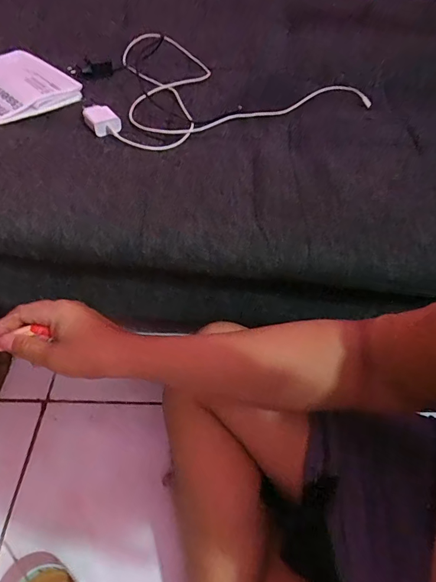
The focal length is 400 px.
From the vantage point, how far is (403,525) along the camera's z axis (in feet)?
1.296

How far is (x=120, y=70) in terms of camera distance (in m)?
0.756

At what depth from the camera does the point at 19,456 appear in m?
0.629

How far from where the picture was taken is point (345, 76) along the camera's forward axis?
3.564 ft

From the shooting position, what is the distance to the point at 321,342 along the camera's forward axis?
396 mm

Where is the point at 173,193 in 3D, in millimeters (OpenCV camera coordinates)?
(-58, -128, 523)

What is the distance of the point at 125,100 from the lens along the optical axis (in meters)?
0.748

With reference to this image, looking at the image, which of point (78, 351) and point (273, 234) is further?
point (273, 234)

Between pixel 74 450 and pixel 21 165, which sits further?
pixel 74 450

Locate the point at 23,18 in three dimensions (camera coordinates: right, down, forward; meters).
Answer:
(-0.473, -0.664, 0.966)

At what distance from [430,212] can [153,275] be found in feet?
1.256

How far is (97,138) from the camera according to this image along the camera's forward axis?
0.609m

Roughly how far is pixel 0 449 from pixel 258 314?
0.455 m

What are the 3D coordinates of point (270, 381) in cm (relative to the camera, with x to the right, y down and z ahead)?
(5.2, 9.0, 40.1)

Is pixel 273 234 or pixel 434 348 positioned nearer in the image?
pixel 434 348

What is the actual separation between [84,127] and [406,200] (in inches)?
19.53

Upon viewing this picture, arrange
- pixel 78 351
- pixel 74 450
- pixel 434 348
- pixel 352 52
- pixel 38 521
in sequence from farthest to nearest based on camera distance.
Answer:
pixel 352 52
pixel 74 450
pixel 38 521
pixel 78 351
pixel 434 348

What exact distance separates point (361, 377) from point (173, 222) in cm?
28.1

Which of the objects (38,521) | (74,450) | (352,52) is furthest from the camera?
(352,52)

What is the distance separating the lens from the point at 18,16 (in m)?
0.961

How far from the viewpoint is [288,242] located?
0.487 meters

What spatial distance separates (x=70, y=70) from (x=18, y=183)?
0.349 metres

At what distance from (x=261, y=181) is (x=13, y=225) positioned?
1.040 feet
